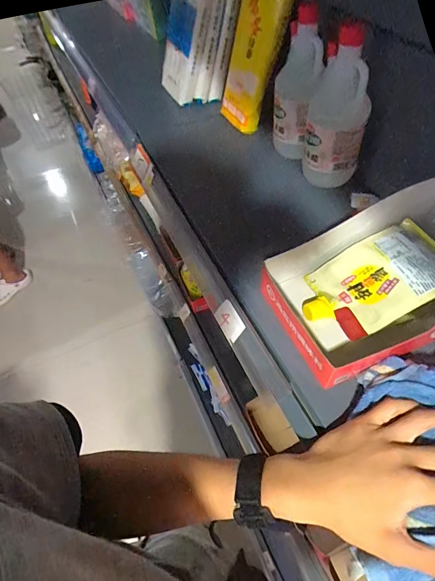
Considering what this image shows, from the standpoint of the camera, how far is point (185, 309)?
40.38 inches

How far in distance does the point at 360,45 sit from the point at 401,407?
1.394ft

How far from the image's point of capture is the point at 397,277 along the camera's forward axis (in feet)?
1.40

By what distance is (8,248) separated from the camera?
2210 mm

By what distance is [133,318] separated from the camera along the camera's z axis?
5.506 feet

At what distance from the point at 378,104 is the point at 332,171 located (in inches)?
4.17

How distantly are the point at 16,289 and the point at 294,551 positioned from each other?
1.90 meters

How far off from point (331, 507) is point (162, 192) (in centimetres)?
88.7

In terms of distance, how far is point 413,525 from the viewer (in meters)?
0.29

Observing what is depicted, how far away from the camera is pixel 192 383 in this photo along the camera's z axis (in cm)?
157.4

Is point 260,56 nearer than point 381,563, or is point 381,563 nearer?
point 381,563

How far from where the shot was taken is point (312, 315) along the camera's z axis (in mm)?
426

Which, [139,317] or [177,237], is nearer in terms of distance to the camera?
[177,237]

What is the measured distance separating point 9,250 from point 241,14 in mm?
2093

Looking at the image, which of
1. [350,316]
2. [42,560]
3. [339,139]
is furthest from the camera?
[339,139]

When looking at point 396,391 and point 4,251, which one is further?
point 4,251

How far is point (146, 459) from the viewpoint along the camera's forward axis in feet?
1.26

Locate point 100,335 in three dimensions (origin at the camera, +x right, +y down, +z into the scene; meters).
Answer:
(-0.586, 0.228, 1.796)

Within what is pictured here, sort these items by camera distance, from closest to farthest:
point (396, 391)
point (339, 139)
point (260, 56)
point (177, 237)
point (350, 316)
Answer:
1. point (396, 391)
2. point (350, 316)
3. point (339, 139)
4. point (260, 56)
5. point (177, 237)

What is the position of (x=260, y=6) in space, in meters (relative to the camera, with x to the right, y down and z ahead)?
(0.068, -0.452, 0.570)

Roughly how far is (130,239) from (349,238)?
152.8cm

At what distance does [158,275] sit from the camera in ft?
4.94

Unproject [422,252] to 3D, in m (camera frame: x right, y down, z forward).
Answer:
(0.251, -0.047, 0.438)
